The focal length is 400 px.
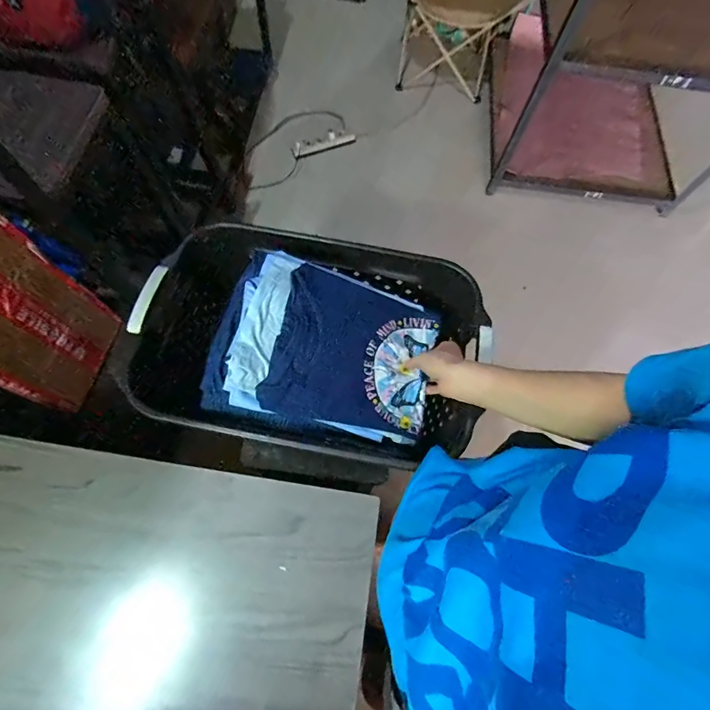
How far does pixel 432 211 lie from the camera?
1.998 metres

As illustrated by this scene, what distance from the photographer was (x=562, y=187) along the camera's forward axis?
1.720m

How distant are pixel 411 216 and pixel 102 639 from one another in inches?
76.65

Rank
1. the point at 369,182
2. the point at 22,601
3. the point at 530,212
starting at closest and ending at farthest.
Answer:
the point at 22,601 < the point at 530,212 < the point at 369,182

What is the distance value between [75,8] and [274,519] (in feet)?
5.258

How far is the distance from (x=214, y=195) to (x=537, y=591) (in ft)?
5.716

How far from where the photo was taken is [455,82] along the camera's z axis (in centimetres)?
191.3

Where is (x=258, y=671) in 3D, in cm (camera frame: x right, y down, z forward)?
(-11.7, 38.3, 48.1)

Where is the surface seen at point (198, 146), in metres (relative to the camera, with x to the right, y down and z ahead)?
(-0.609, -0.813, 1.549)

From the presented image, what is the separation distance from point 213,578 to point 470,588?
15.49 inches

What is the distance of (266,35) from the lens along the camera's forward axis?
175.5 centimetres

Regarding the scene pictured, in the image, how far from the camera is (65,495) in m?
0.537

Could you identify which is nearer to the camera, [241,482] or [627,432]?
[627,432]

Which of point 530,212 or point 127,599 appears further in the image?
point 530,212

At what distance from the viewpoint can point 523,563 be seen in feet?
0.705

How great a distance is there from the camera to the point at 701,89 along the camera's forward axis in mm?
1337

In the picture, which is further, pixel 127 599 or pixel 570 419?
pixel 127 599

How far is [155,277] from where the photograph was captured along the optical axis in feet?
2.161

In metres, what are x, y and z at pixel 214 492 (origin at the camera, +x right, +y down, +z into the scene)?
(-0.195, 0.191, 0.553)

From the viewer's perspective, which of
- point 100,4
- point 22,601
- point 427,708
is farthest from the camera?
point 100,4

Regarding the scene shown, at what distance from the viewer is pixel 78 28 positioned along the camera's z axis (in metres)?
1.219

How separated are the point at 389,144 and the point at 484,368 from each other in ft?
5.585

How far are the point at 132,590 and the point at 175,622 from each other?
68 mm
